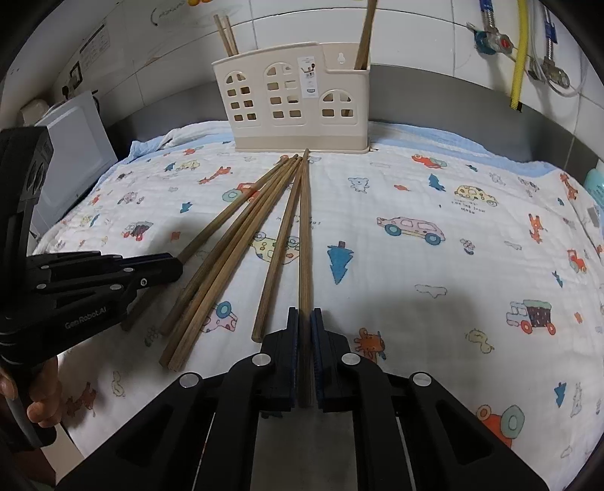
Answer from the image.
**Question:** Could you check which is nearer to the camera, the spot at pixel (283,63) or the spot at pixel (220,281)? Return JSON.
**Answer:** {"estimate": "spot at pixel (220,281)"}

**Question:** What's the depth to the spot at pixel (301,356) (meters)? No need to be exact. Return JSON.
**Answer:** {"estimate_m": 0.12}

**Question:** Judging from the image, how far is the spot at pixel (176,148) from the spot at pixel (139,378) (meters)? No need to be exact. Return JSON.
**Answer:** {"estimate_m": 0.43}

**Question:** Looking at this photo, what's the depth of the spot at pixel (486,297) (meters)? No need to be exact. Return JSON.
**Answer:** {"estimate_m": 0.12}

